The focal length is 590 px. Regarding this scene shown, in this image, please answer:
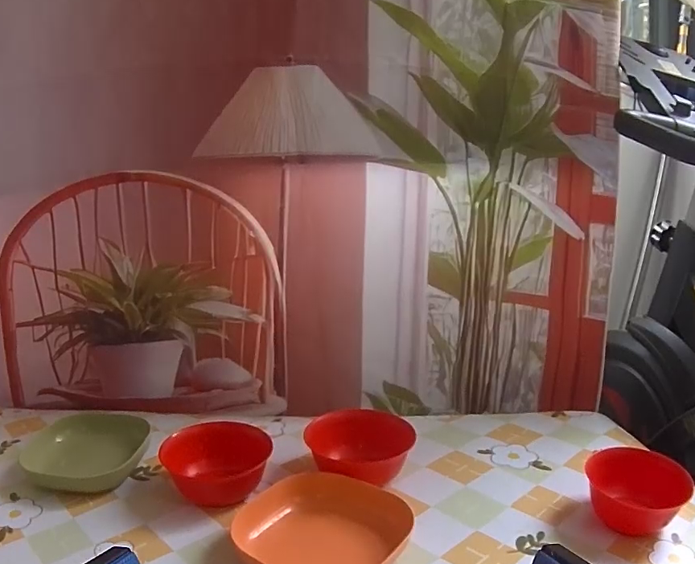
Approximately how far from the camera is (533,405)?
3.087ft

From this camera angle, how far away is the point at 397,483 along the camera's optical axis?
621 millimetres

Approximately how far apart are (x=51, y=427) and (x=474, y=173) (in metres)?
0.671

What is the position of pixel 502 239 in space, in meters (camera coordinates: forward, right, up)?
(0.884, 0.230, 0.068)

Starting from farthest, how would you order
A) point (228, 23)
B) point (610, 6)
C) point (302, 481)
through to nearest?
point (610, 6) → point (228, 23) → point (302, 481)

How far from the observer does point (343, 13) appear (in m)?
0.763

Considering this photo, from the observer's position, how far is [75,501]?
57.4 centimetres

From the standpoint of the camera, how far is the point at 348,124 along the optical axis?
2.648 ft

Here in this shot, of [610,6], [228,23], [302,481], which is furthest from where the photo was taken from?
[610,6]

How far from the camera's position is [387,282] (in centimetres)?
88.3

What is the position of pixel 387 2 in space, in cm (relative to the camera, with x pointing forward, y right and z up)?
(77.0, 5.5, 39.3)

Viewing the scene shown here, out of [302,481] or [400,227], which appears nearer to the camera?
[302,481]

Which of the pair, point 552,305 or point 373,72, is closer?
point 373,72

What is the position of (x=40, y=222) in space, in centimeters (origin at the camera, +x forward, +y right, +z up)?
(75.9, -42.1, 10.0)

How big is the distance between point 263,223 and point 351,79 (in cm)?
23.3

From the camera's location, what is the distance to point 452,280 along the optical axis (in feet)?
2.934

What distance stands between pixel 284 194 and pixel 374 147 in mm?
139

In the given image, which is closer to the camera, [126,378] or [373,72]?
[373,72]

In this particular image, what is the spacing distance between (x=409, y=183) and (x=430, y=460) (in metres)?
0.390

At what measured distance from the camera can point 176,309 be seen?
0.849 meters

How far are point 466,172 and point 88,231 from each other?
0.536 meters

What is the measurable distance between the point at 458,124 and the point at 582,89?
212 mm

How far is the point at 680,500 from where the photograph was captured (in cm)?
51.4
